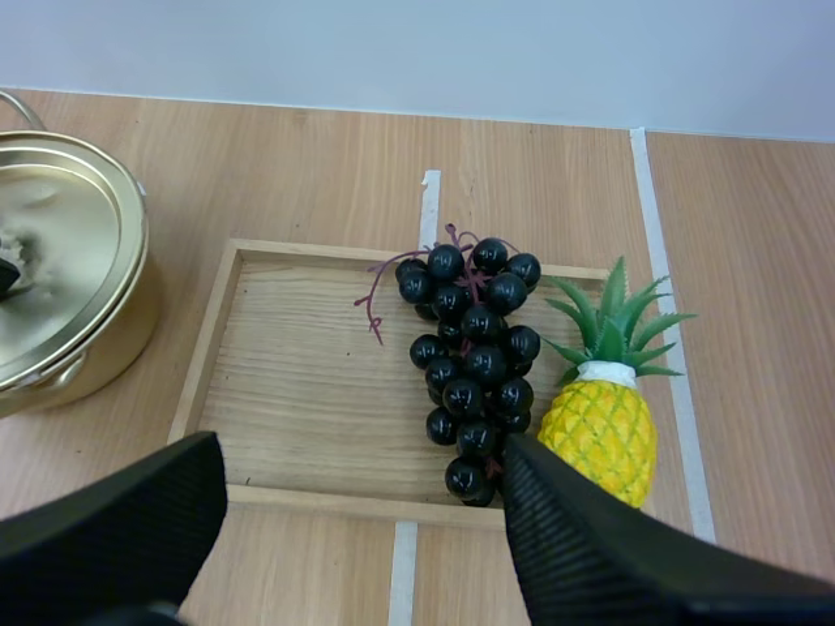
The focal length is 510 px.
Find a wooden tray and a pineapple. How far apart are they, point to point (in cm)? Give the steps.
Wooden tray: at (317, 410), depth ≈ 29.7 cm
Pineapple: at (598, 427), depth ≈ 23.7 cm
Offset across the image ≈ 14.4 cm
Depth offset = 29.7 - 23.7 = 6.0 cm
Straight-line distance = sqrt(offset across the image^2 + depth offset^2) = sqrt(14.4^2 + 6.0^2) = 15.6 cm
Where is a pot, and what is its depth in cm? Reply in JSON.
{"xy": [80, 299], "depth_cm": 25.4}
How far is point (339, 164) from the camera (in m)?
0.391
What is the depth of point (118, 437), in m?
0.296
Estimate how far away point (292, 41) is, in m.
0.363
